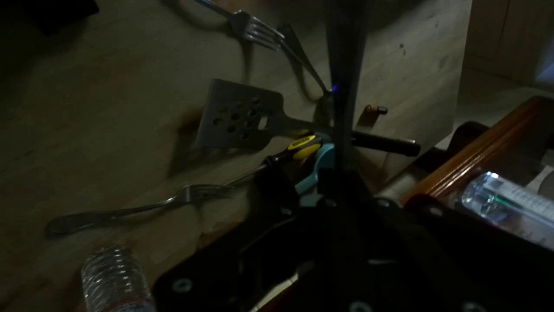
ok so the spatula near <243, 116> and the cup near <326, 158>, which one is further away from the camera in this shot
The cup is further away.
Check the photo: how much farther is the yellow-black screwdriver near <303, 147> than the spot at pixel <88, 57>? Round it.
Close to 8 inches.
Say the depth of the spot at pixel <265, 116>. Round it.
Depth: 17 inches.
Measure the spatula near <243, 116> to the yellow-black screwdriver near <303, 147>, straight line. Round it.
They're about 5 inches apart.
